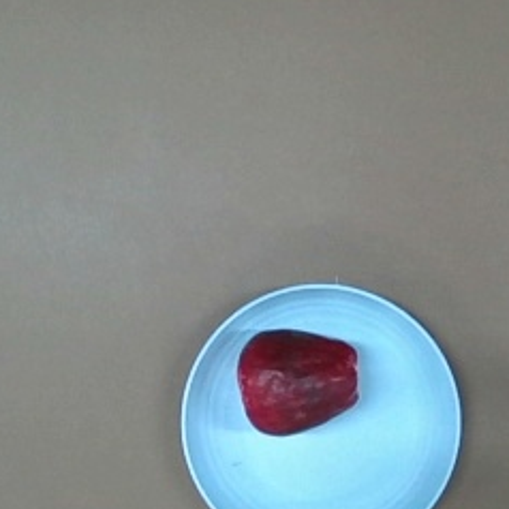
Is the arm more likely to bump nearby things while moving the dark red apple than while moving the blue plate located at column 334, row 490?
=> No
A case fits the dark red apple snugly. Would there be room to spare if the blue plate located at column 334, row 490 were put in it instead?
=> No
If someone accidentally deleted half the image and the part of the blue plate located at column 334, row 490 survived, which half went, right or left?
=> Left
